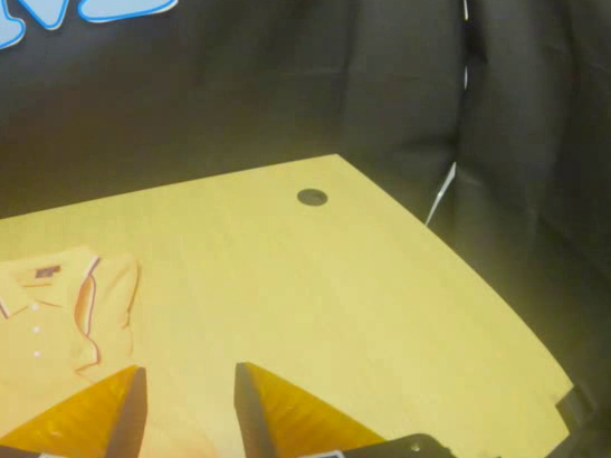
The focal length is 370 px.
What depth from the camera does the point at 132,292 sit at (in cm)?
41.9

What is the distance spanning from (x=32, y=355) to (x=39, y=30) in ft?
1.778

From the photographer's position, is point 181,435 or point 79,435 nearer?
point 79,435

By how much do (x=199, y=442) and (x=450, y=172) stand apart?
75.3 cm

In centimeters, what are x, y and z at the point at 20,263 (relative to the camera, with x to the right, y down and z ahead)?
(-43.4, 6.8, 42.5)

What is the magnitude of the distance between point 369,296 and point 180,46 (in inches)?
20.49

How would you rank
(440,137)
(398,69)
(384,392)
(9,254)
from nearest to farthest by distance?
(384,392) → (9,254) → (398,69) → (440,137)

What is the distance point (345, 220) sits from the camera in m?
0.603

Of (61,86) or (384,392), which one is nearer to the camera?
(384,392)

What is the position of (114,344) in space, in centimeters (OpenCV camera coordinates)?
(-20.6, 15.4, 34.4)

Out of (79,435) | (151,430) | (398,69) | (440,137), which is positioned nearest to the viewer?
(79,435)

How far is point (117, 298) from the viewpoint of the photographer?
401 millimetres

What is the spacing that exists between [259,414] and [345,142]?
2.356 ft

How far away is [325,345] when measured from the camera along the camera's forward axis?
388mm

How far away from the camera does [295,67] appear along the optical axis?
0.620 m

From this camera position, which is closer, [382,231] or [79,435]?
[79,435]

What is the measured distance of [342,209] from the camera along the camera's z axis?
63.2 centimetres

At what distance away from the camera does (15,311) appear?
13.57 inches

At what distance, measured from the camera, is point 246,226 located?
1.884 ft

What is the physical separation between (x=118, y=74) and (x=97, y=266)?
0.357 meters

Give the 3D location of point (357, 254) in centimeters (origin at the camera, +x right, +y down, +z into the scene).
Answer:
(8.0, 4.2, 53.0)

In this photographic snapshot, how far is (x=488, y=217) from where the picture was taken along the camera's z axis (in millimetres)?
676

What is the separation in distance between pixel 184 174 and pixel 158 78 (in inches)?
8.87
